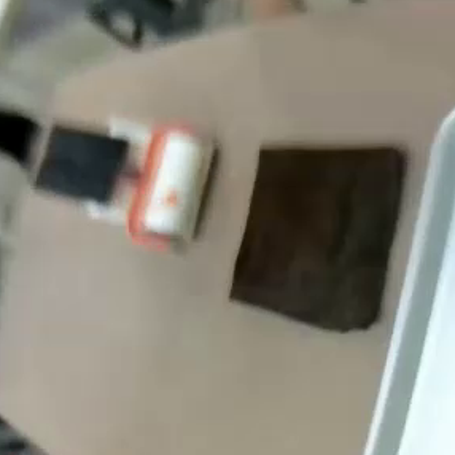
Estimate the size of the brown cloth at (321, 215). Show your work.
Actual size ≈ 15.9 cm
Edges: (301, 320), (334, 148)
Size in pixels = √((334 − 301)² + (320 − 148)²) = 175 px
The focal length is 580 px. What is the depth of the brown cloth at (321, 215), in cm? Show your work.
Distance from the camera = focal length × actual size / size in pixels = 580 × 15.9 / 175 = 52.7 cm
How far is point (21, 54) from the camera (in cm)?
294.1
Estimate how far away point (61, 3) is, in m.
2.61
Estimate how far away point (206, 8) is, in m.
2.12
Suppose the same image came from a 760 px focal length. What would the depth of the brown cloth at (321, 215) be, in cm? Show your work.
Distance from the camera = focal length × actual size / size in pixels = 760 × 15.9 / 175 = 69.1 cm
